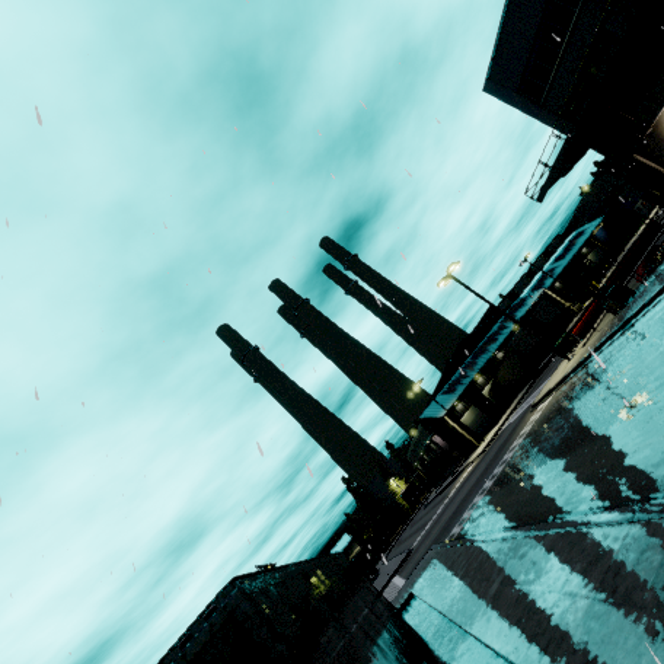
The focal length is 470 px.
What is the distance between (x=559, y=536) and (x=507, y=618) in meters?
1.83

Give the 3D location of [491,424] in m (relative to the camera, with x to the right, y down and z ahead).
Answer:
(21.57, 12.06, 61.43)

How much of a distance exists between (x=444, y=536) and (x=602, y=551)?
24.1 meters

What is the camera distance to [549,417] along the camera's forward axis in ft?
76.0

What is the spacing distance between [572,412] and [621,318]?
22.2 ft

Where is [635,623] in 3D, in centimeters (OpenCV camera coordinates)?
(343, 325, 521)

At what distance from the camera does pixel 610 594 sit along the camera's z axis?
6.09 m

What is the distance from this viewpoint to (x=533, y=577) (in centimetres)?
921

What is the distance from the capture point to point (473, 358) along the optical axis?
63197mm

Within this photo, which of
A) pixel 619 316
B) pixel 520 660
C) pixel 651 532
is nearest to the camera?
pixel 651 532

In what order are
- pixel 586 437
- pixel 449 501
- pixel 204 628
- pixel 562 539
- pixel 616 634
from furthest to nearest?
pixel 449 501 > pixel 586 437 > pixel 562 539 > pixel 616 634 > pixel 204 628

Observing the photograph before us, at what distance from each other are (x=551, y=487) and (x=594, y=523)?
6167mm

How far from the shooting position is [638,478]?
8.37 metres

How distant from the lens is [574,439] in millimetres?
15088

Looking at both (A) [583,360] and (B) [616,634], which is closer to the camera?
(B) [616,634]

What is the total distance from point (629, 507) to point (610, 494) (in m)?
2.19

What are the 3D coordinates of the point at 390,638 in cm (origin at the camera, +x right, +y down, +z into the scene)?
(134, 644, 1042)

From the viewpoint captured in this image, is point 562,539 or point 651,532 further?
point 562,539

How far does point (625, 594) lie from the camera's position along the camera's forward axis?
18.9ft

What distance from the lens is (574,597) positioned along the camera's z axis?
7.02m

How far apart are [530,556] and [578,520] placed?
1.88 m

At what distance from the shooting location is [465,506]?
3045 cm

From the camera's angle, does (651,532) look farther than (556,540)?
No
